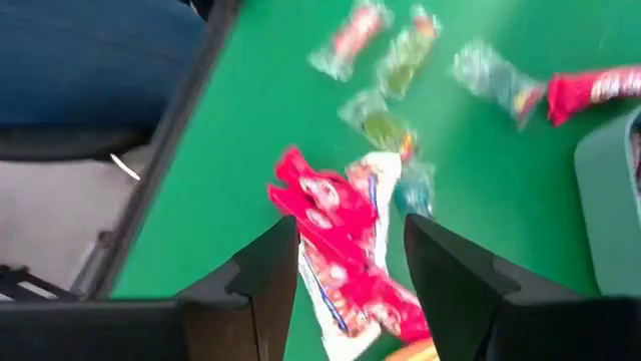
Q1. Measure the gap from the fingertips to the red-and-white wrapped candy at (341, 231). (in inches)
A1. Around 4.7 inches to the red-and-white wrapped candy at (341, 231).

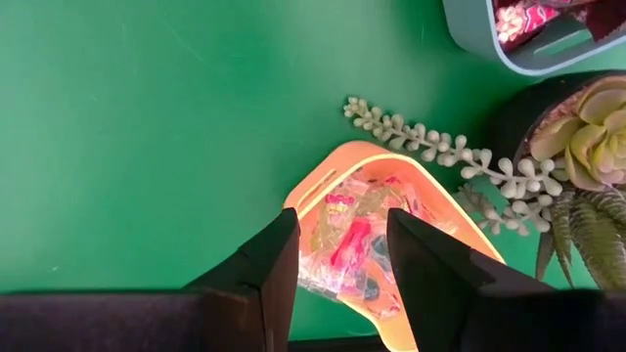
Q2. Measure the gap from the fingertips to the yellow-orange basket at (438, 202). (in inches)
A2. Around 4.1 inches to the yellow-orange basket at (438, 202).

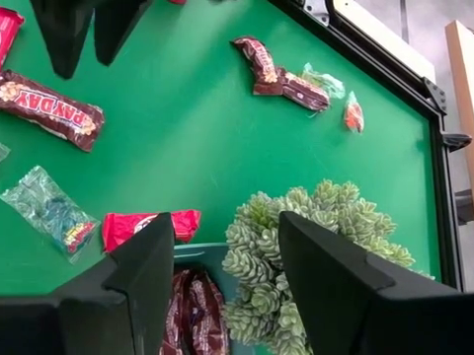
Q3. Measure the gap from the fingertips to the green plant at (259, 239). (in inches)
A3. Around 4.6 inches to the green plant at (259, 239).

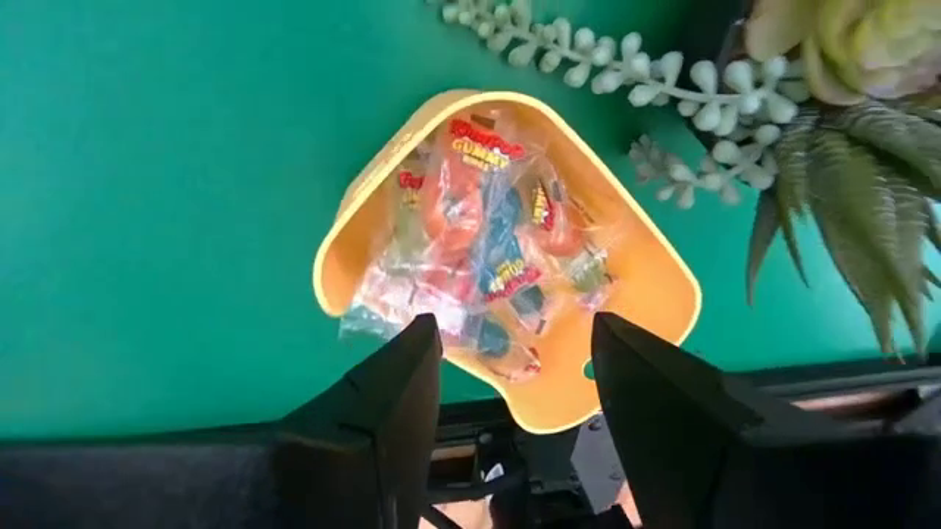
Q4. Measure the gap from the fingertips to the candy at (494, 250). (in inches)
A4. Around 3.0 inches to the candy at (494, 250).

